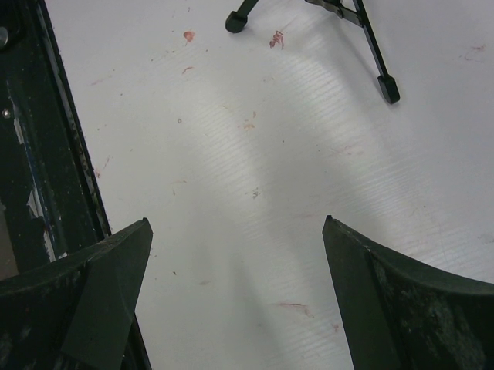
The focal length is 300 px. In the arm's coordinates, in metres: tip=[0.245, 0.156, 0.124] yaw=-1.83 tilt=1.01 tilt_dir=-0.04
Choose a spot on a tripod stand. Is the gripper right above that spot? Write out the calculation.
Tripod stand: at (237, 18)
Spot straight below the gripper: (284, 222)
Offset right in the picture ~ -0.034 m
Offset up in the picture ~ 0.178 m
Picture right, in the arm's axes = (cos(yaw), sin(yaw)) = (cos(-1.83), sin(-1.83)) = (-0.256, -0.967)
Picture up, in the arm's axes = (-sin(yaw), cos(yaw)) = (0.967, -0.256)
Move = offset right * picture right + offset up * picture up = -0.034 * (-0.256, -0.967) + 0.178 * (0.967, -0.256) = (0.181, -0.013) m
Target = tip + move = (0.245, 0.156) + (0.181, -0.013) = (0.426, 0.143) m
Length of the move = sqrt(0.181**2 + (-0.013)**2) = 0.181 m
Lined up (within 0.02 m)? 0.181 >= 0.02, so no
